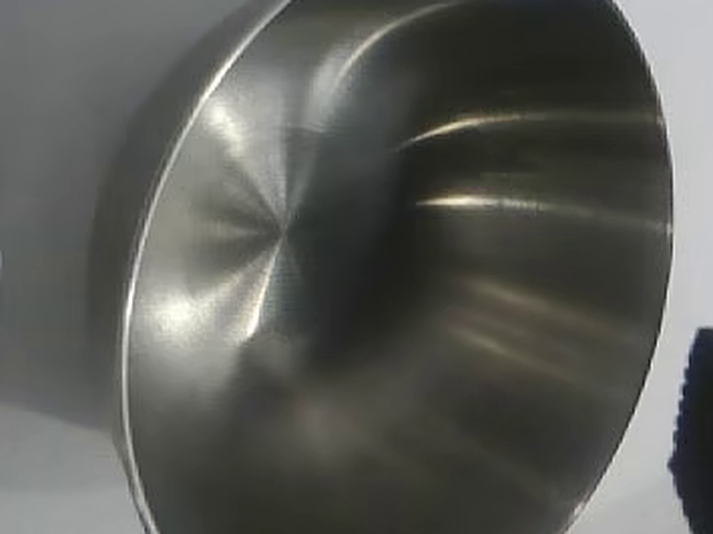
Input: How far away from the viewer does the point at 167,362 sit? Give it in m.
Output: 0.353 meters, roughly.
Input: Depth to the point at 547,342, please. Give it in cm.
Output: About 37.0 centimeters.
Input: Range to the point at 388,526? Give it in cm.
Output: About 34.5 centimeters from the camera.
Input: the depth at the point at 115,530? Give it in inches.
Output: The camera is 14.6 inches from the point at 115,530.
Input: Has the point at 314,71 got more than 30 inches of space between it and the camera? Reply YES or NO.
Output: NO
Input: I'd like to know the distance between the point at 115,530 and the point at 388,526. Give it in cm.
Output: Around 9.7 centimeters, point to point.
